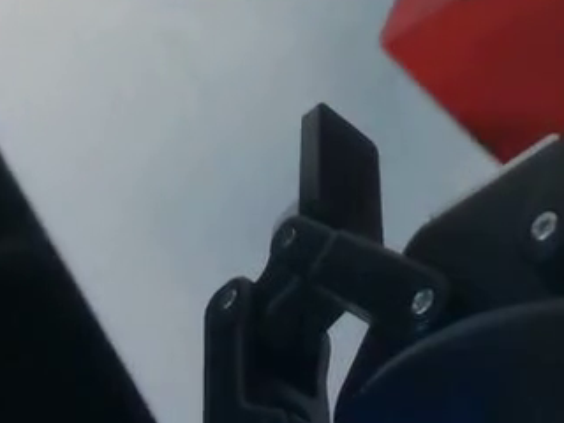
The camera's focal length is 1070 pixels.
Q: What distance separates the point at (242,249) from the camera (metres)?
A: Its depth is about 0.466 metres.
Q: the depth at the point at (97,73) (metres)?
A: The camera is 0.422 metres from the point at (97,73).
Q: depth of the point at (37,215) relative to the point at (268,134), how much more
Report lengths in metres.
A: That's about 0.081 metres.
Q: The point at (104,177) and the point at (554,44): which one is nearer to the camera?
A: the point at (554,44)
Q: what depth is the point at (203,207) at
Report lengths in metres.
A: Around 0.456 metres.
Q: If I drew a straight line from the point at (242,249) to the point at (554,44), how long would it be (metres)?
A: Just about 0.257 metres.
